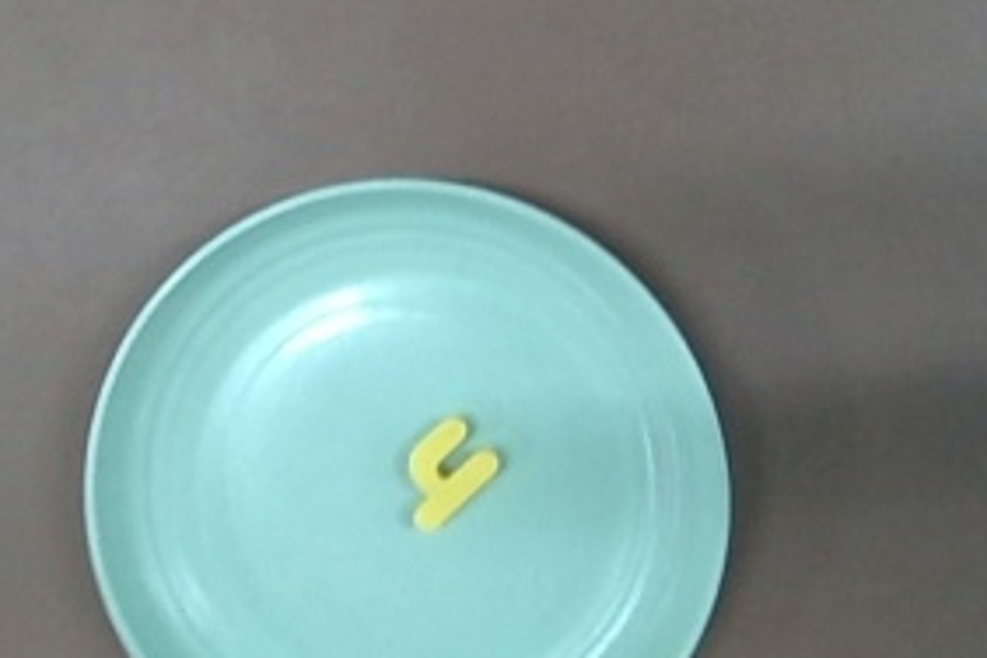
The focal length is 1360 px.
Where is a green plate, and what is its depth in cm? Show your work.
Pixel: (407, 495)
Edges: (82, 498), (729, 498)
Span in the image = 729 − 82 = 647 px
Real span ≈ 20.1 cm
Distance = focal length × real span / span in the image = 1360 × 20.1 / 647 = 42.3 cm
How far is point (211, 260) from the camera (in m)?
0.423
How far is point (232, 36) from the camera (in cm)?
44.1
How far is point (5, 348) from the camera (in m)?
0.457
